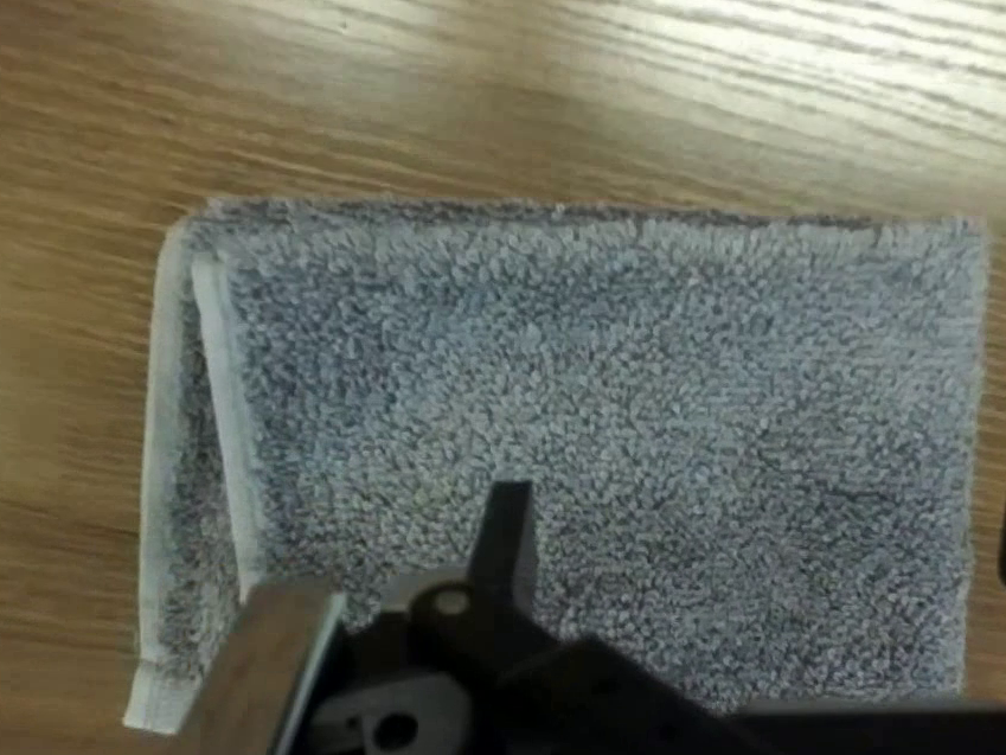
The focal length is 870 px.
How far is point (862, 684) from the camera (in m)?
0.228
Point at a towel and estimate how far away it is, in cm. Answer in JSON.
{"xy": [703, 369], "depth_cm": 20.8}
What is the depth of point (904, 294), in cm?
20.1
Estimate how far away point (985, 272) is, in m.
0.203
